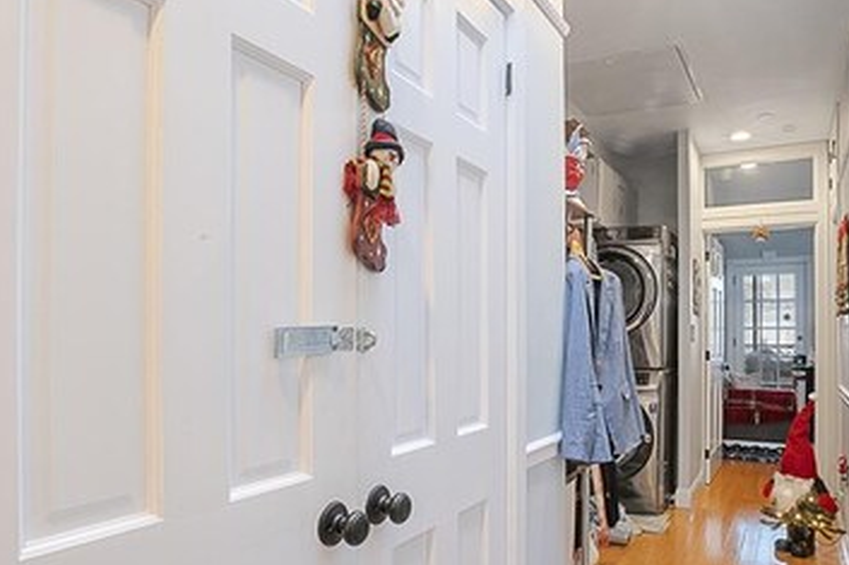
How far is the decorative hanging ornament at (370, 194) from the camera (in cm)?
106.2
